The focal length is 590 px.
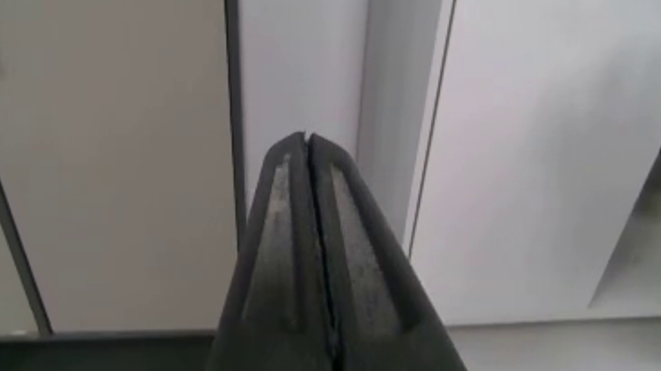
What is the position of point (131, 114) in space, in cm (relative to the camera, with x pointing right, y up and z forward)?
(-17.2, 6.0, 49.7)

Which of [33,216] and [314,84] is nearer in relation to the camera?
[33,216]

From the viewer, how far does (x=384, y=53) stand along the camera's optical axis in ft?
2.166

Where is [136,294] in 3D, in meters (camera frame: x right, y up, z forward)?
(-0.210, -0.118, 0.627)

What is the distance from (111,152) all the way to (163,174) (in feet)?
0.167

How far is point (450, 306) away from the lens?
70.3 cm

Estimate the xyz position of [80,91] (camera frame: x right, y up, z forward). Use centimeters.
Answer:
(-21.0, 7.9, 47.9)

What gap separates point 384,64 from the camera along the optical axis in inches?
26.07

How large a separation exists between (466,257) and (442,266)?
26 millimetres

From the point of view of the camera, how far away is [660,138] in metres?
0.593

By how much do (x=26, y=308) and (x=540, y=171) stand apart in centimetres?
55.1

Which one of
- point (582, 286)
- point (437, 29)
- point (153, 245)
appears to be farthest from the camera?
point (582, 286)

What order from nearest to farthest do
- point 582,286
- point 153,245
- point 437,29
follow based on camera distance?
point 437,29 → point 153,245 → point 582,286

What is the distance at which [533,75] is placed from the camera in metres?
0.531

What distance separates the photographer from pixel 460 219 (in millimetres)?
622

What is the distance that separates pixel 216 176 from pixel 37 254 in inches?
8.30

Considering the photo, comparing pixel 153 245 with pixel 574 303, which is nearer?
pixel 153 245

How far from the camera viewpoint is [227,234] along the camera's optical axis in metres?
0.591

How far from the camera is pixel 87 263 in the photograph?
1.948 ft

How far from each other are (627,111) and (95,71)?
465 mm

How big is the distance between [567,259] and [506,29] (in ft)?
0.959

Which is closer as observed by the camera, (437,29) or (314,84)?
(437,29)

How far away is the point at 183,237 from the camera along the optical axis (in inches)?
23.11
